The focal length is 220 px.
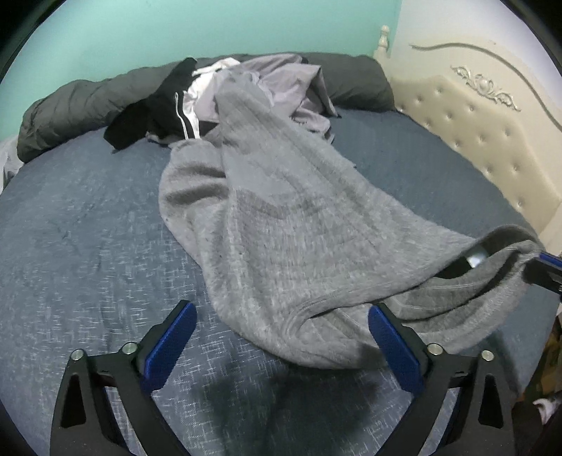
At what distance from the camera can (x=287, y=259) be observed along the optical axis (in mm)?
228

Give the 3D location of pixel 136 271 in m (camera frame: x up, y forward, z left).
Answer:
(-0.037, 0.217, 0.171)

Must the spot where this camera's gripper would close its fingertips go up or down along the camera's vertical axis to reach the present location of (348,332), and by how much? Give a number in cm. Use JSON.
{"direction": "down", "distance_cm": 4.9}

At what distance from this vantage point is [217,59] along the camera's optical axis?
585mm

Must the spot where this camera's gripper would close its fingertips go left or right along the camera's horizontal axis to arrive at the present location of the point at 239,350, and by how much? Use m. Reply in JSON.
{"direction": "left", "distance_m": 0.038}

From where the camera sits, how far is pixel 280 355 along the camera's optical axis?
0.165 meters

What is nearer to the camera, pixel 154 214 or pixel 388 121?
pixel 154 214

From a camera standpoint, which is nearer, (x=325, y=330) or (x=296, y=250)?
(x=325, y=330)

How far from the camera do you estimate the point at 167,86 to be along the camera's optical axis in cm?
35.9

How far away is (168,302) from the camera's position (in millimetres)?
203

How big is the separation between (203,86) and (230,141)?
202 millimetres

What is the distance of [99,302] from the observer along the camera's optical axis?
0.587ft

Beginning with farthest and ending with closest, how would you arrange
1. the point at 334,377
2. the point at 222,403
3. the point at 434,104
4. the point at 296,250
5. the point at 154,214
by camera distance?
the point at 434,104 → the point at 154,214 → the point at 296,250 → the point at 334,377 → the point at 222,403

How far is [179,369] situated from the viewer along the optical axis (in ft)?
0.532

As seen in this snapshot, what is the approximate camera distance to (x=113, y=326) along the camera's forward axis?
0.554ft

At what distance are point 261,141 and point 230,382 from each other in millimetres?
357

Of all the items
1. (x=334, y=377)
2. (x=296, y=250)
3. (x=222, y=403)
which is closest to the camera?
(x=222, y=403)

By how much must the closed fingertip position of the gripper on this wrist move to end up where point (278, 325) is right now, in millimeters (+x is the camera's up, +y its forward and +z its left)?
(-40, 49, 1)

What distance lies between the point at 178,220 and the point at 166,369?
210 mm

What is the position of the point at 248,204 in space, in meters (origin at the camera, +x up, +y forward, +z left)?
(0.043, 0.254, 0.037)

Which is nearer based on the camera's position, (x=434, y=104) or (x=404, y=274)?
(x=404, y=274)

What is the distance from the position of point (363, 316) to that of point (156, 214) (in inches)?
11.70

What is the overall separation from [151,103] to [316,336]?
52.6cm

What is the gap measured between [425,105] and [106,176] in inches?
47.54

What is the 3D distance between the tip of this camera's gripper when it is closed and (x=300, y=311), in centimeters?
6.7

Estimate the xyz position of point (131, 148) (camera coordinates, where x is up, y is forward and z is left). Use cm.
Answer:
(23.3, 41.6, 37.4)

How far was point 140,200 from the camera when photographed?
0.971 ft
